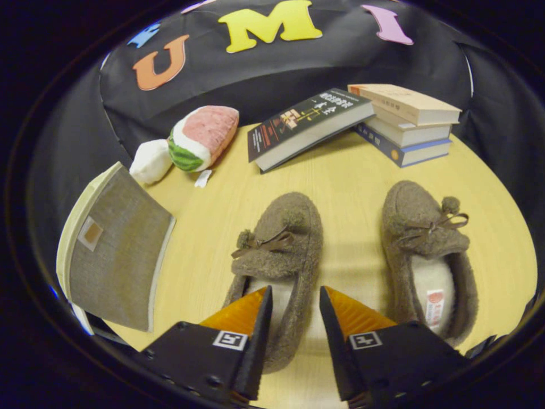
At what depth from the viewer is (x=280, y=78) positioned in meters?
0.521

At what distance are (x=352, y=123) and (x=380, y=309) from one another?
1.134ft

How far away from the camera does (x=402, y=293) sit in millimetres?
105

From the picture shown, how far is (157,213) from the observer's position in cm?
29.3

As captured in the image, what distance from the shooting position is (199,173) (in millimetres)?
442

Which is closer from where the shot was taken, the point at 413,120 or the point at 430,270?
the point at 430,270

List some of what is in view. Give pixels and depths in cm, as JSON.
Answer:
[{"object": "wooden table", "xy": [343, 170], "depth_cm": 31.1}, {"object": "watermelon plush", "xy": [201, 138], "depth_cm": 37.1}, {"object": "leaning book", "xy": [306, 125], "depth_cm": 31.0}]

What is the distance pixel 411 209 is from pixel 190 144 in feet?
1.355

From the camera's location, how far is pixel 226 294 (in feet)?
0.645

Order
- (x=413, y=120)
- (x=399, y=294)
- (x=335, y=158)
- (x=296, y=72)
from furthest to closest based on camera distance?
(x=296, y=72)
(x=335, y=158)
(x=413, y=120)
(x=399, y=294)

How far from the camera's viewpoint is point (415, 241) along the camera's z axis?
12.0 cm

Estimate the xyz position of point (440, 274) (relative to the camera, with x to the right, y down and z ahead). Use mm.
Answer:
(159, 81, 107)

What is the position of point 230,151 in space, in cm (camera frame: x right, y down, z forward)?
(-12.5, -16.9, 49.3)

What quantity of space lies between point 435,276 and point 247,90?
2.595 ft

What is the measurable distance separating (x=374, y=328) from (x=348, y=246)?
14.3cm

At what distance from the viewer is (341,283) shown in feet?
0.554

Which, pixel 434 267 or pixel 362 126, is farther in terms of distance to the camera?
pixel 362 126

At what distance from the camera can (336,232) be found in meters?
0.219
